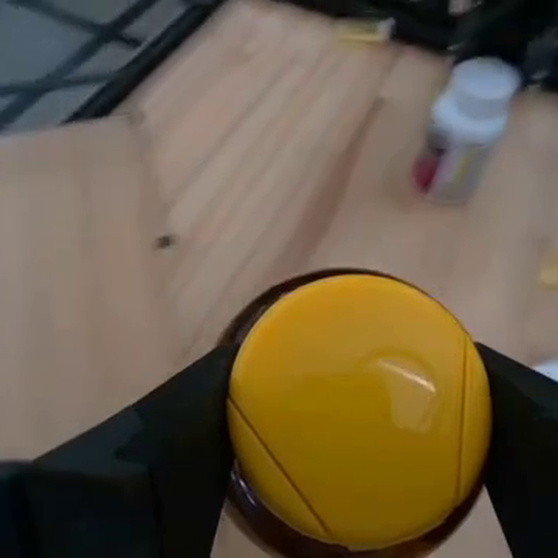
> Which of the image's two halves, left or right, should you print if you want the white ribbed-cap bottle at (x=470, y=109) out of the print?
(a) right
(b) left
b
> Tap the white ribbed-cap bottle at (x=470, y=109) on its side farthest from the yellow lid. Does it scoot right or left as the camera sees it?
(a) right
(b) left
b
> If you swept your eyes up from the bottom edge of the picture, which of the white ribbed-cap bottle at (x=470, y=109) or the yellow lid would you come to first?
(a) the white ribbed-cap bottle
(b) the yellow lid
b
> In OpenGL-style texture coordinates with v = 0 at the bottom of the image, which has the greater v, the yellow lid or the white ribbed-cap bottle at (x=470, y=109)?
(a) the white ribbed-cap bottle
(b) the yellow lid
a
